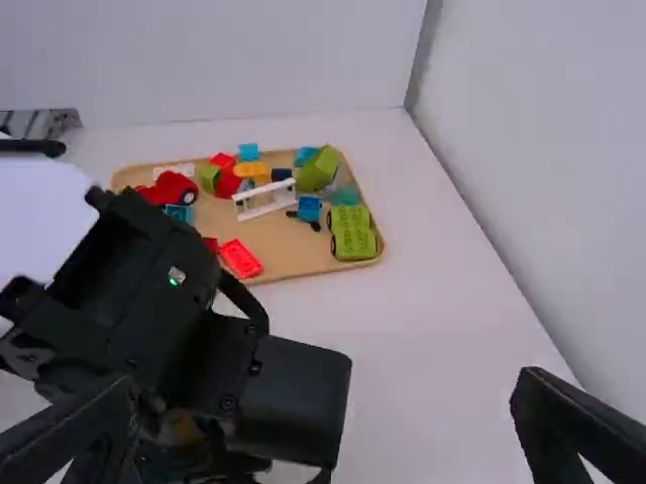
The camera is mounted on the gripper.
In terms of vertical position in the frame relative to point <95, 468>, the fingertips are further up.
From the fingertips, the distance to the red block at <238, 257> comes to 18 in.
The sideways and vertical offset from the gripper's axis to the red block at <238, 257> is 5 in to the left and 7 in down.
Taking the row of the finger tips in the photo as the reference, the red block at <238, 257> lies above it.
